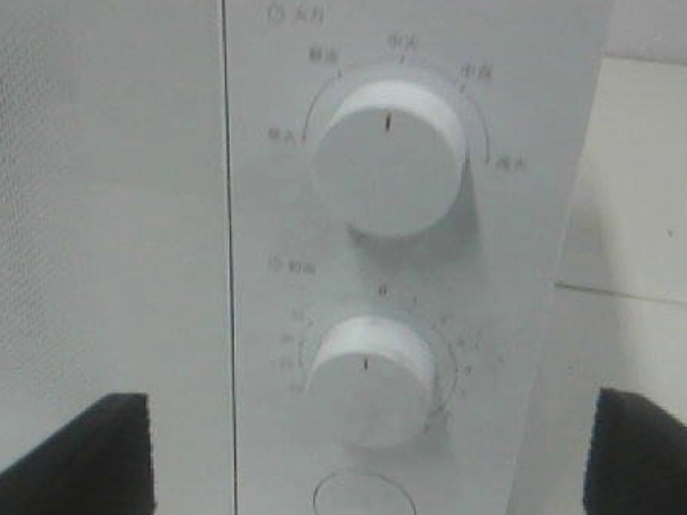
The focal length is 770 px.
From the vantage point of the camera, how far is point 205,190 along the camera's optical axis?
223 mm

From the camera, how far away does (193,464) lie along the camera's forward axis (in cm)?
28.0

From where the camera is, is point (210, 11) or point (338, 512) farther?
point (338, 512)

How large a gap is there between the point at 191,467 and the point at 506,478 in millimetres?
111

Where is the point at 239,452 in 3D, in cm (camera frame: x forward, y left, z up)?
(27.1, 3.6, -6.7)

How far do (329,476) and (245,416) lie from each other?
0.118ft

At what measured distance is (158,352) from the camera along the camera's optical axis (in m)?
0.258

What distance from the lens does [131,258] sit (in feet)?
0.793

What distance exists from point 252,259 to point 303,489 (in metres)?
0.092

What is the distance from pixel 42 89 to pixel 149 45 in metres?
0.037

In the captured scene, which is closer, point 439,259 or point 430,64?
point 430,64

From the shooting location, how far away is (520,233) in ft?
0.683

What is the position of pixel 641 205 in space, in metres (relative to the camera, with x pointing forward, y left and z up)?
(0.607, -0.236, 0.041)

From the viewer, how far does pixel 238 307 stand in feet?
0.790

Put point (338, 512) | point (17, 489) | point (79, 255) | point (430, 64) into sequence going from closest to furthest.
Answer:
point (17, 489) < point (430, 64) < point (79, 255) < point (338, 512)

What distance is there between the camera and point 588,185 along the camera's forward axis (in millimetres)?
637

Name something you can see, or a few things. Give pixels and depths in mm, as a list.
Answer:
- round button (365, 508): 271 mm

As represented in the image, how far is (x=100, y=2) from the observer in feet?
0.666
